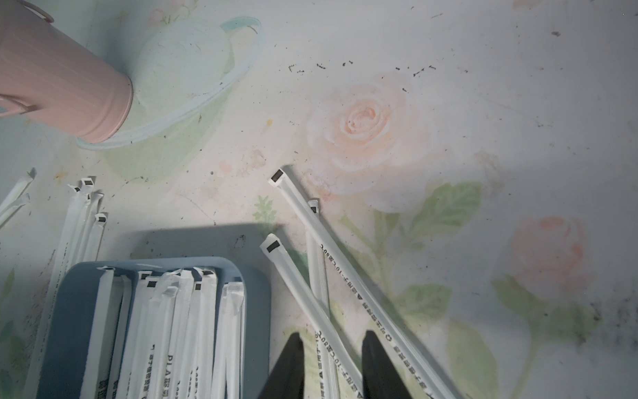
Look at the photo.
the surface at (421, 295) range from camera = 6.2 in
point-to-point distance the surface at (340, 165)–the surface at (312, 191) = 1.2 in
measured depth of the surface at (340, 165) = 7.8 in
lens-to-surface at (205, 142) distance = 9.8 in
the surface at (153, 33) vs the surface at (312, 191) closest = the surface at (312, 191)
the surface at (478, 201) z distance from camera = 6.3 in
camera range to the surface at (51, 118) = 10.2 in
